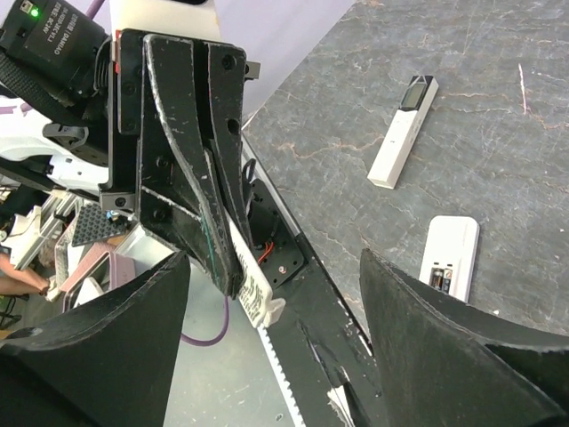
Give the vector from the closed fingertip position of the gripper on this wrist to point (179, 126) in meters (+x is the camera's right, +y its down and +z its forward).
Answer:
(-0.045, -0.058, 0.028)

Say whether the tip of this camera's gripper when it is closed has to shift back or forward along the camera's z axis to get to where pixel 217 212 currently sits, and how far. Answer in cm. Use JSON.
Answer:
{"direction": "forward", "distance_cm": 2.3}

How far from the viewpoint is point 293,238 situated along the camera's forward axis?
0.56 metres

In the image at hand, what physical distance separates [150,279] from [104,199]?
118mm

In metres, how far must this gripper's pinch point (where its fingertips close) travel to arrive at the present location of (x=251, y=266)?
0.01

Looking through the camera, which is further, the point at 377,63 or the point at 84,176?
the point at 377,63

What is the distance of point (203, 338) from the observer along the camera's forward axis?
0.60 metres

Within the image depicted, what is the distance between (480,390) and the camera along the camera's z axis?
0.06 m

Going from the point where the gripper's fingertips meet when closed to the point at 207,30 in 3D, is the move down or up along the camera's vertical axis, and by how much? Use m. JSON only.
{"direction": "up", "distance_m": 0.113}

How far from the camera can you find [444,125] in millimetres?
477

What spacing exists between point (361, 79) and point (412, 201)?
0.779 feet

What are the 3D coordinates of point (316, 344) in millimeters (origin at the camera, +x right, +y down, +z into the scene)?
(40, 161, 470)

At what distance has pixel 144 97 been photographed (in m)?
0.18

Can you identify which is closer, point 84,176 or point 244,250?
point 244,250

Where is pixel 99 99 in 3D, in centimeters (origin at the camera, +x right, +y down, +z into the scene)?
(-13.1, -8.1, 26.8)

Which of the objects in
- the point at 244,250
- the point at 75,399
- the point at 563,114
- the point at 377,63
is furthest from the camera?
the point at 377,63

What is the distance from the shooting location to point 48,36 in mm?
219

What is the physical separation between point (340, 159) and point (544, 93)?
0.827 feet

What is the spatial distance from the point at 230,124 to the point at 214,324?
46.2cm

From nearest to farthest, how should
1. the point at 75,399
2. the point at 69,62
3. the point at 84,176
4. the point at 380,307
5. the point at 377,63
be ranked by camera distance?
the point at 75,399, the point at 380,307, the point at 69,62, the point at 84,176, the point at 377,63

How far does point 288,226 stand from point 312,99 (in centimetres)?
23.3

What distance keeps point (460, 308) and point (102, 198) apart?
0.601ft

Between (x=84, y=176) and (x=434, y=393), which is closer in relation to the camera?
(x=434, y=393)

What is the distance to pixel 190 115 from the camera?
18.1 centimetres

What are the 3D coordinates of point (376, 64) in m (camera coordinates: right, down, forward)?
(0.141, -0.228, 0.590)

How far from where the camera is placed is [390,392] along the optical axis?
109mm

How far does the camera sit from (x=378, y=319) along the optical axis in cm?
12.0
